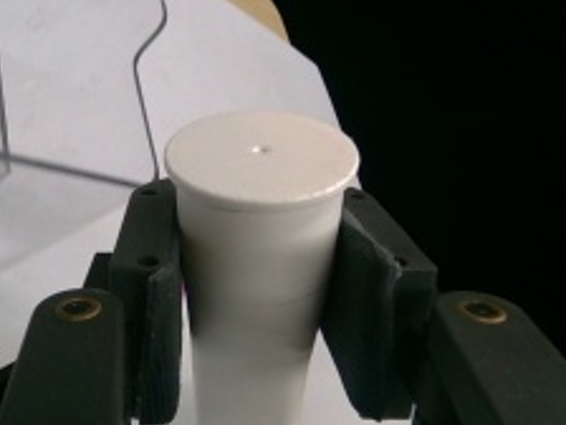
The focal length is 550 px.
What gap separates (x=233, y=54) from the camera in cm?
42.6

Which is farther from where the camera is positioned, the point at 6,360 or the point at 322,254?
the point at 6,360

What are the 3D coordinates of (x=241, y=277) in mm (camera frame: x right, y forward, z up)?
(-7, 87, -10)

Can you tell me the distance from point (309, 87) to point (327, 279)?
46.7cm

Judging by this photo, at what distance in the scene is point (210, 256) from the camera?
8.7 centimetres

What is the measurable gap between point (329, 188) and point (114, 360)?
4.1 centimetres

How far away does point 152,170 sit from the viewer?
147 mm

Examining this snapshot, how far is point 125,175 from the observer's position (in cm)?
15.0

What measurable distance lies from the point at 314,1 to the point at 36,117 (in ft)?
3.642

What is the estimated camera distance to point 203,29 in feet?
1.305

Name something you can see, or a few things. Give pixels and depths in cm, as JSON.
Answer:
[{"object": "white plastic tube", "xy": [261, 249], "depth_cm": 8.4}]

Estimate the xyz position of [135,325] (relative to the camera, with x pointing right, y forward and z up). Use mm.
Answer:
(-21, 75, -16)

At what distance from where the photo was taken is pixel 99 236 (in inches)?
9.37

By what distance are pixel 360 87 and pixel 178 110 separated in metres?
0.862

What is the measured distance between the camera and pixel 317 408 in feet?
1.108

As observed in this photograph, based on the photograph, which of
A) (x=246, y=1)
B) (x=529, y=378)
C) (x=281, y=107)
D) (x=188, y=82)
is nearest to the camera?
(x=529, y=378)

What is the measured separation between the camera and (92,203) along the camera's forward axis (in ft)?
0.450

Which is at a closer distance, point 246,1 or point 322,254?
point 322,254
